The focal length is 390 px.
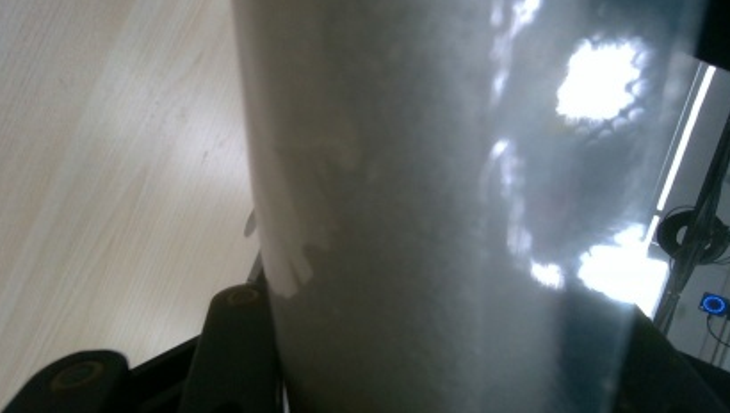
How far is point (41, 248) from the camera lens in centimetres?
19.2

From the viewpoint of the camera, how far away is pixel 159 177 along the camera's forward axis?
0.266m

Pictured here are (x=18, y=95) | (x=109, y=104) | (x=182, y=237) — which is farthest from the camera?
(x=182, y=237)

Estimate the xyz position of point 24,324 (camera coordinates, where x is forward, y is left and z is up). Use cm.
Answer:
(20.0, 18.0, -6.2)

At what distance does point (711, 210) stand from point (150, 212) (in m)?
1.959

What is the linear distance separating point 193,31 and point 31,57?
0.347 feet

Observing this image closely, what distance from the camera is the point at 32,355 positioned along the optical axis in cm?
21.5

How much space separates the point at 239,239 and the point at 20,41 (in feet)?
1.164

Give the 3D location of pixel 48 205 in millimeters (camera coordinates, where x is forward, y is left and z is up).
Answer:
(186, 155, 0)

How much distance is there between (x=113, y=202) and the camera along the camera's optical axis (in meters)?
0.230

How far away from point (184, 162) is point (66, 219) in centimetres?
9.9

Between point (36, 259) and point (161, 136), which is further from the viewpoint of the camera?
point (161, 136)

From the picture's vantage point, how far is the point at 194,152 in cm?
29.8

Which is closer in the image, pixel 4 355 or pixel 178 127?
pixel 4 355

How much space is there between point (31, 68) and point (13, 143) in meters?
0.032

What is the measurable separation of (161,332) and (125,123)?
0.763ft

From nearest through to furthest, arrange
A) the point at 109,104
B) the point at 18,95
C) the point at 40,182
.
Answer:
the point at 18,95 < the point at 40,182 < the point at 109,104

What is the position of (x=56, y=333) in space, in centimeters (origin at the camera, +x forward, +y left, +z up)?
(22.7, 18.4, -7.6)

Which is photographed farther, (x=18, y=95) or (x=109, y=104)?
(x=109, y=104)

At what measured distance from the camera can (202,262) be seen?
39.8cm

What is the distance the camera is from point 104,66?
0.607ft

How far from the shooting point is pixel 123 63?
0.643ft

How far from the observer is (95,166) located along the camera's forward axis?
0.674 feet
